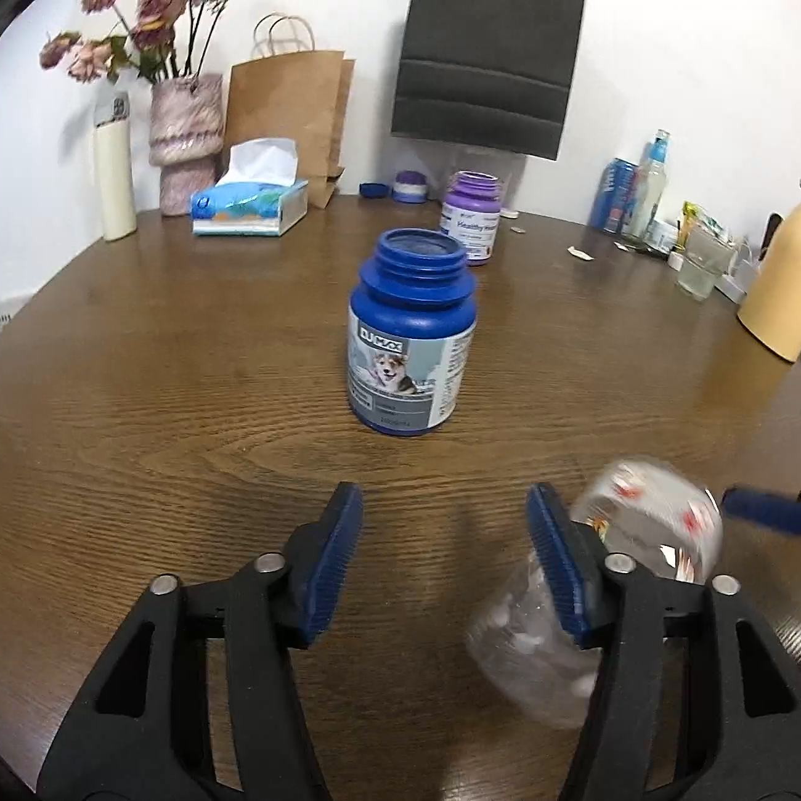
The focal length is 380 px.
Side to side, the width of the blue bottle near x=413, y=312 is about 5.9 centimetres.
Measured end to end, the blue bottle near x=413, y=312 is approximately 10.6 centimetres.
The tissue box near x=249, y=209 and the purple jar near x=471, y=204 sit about 26.1 centimetres from each other.
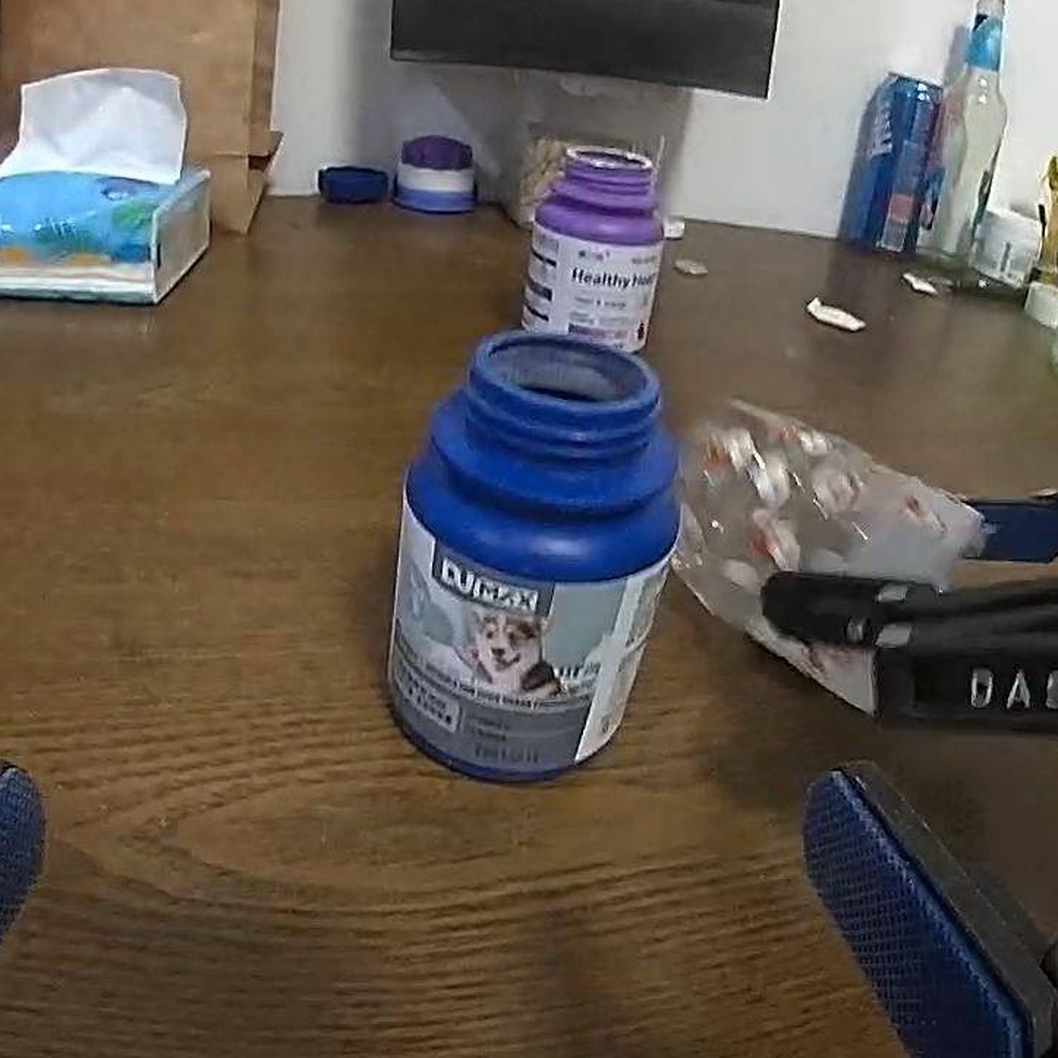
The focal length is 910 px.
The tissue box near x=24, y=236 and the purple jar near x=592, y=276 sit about 29.1 centimetres from each other.
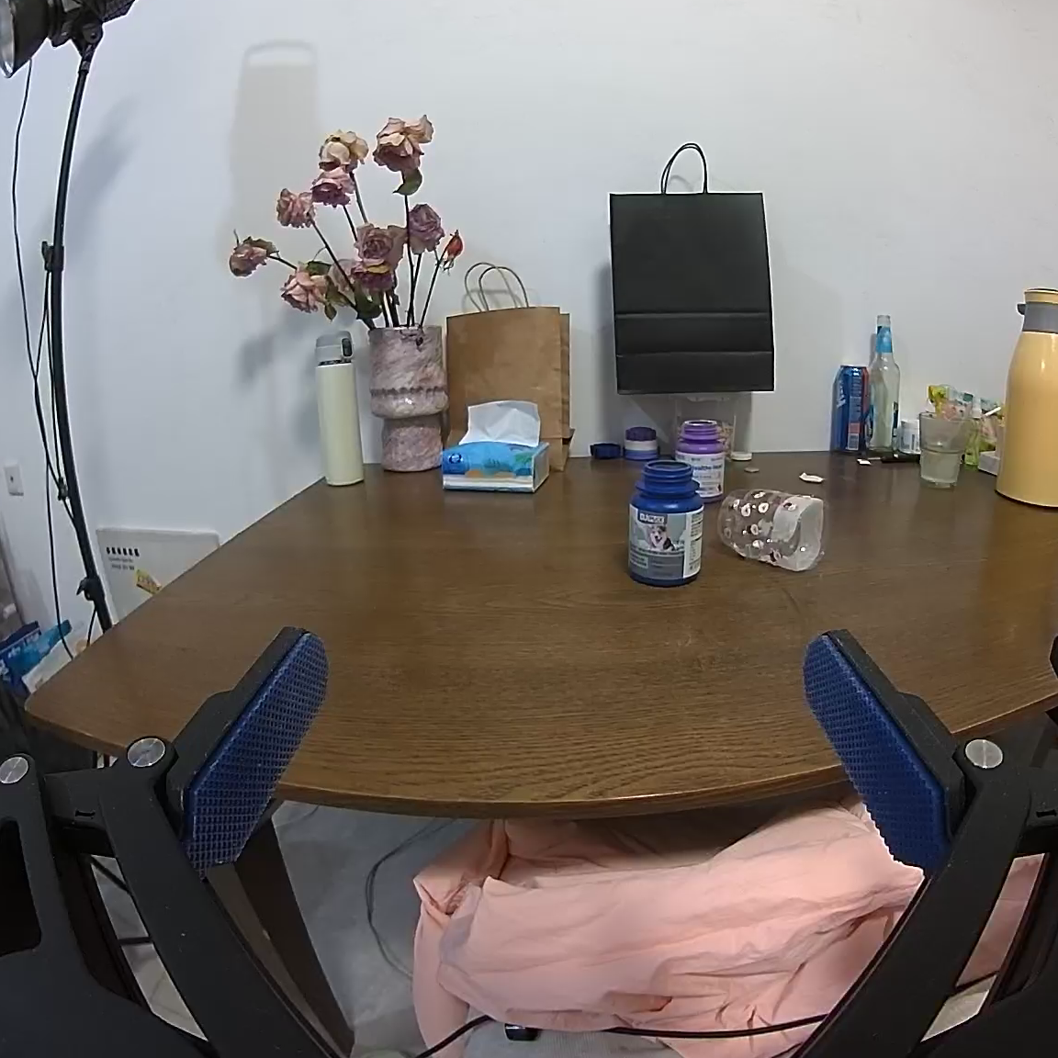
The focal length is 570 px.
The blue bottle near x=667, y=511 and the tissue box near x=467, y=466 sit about 38.7 centimetres from each other.
